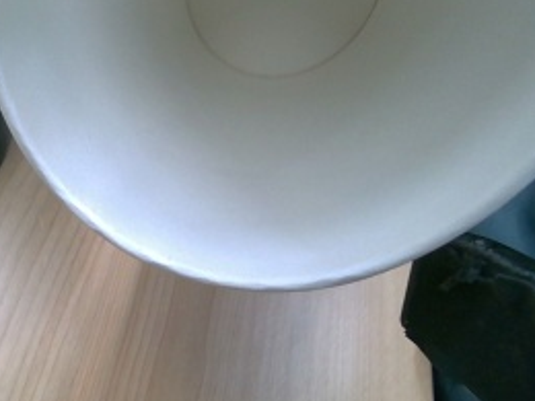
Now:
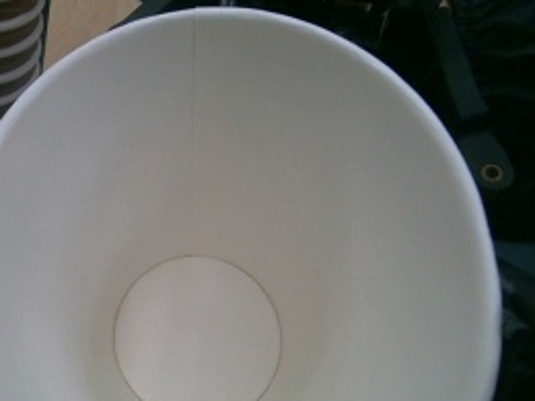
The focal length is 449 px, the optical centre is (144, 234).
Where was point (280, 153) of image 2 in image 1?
out of view
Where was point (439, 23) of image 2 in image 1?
moved
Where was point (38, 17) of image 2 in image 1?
out of view
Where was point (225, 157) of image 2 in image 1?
out of view
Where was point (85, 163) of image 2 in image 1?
out of view
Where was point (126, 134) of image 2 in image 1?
out of view
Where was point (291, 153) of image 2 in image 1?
out of view
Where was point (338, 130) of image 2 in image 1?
out of view
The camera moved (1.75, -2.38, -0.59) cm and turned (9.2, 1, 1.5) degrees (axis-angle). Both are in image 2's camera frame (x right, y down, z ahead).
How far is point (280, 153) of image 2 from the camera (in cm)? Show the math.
In image 1: out of view, so can't triangulate
Depth ≈ 9.8 cm
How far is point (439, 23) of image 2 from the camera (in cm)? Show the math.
In image 1: it moved, so can't triangulate
Depth ≈ 13.9 cm
